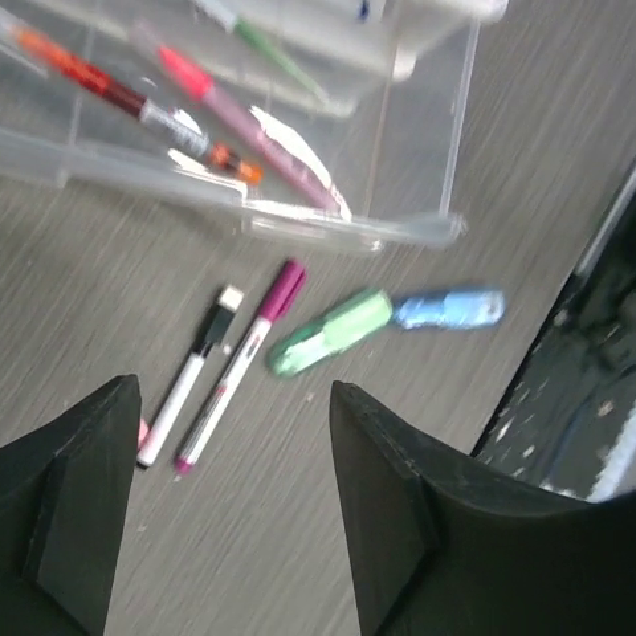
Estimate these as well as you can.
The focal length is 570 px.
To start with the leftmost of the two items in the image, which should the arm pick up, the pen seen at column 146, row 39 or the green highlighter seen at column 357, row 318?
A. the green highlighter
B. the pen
B
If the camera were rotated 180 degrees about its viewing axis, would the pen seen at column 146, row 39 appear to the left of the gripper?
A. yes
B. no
B
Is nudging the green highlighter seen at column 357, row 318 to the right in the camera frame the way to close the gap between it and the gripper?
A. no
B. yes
A
